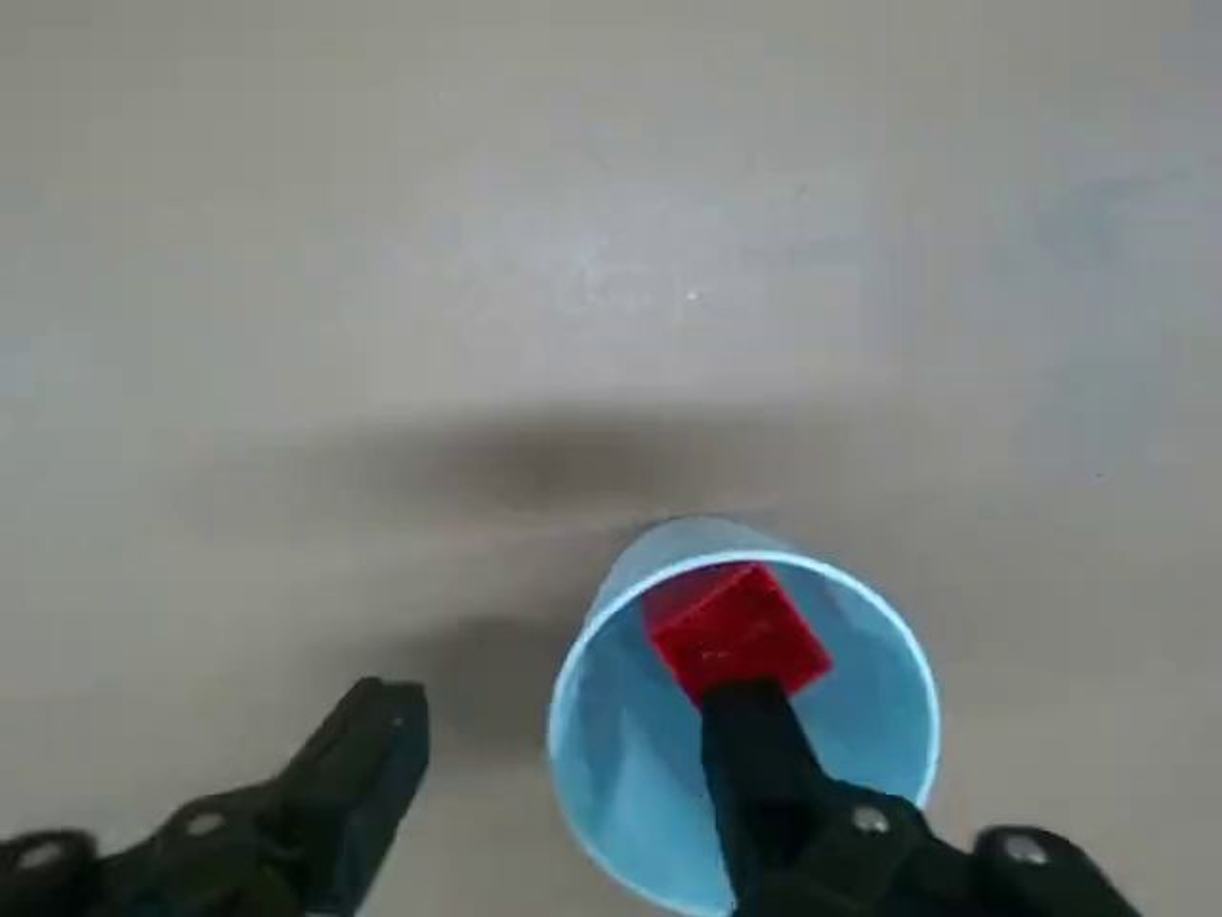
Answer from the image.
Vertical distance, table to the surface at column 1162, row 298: 0.0 inches
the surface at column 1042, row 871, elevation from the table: 5.4 inches
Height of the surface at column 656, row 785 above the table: 2.1 inches
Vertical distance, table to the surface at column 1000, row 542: 0.0 inches
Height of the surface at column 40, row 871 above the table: 5.5 inches
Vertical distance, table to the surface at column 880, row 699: 2.6 inches
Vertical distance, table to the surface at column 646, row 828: 2.7 inches
